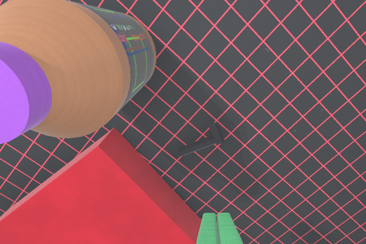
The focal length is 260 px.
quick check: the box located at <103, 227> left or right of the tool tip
left
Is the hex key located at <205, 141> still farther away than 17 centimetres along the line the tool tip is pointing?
nope
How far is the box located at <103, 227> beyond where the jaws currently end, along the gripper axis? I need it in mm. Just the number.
78
